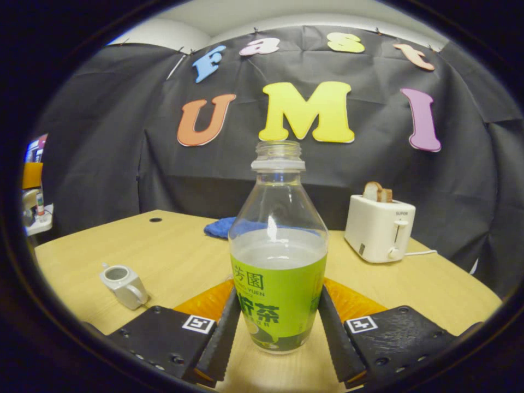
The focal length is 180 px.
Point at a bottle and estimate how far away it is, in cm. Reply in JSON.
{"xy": [278, 232], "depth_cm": 9.5}
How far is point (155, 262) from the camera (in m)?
0.311
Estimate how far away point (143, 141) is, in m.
0.808
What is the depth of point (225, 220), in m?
0.564
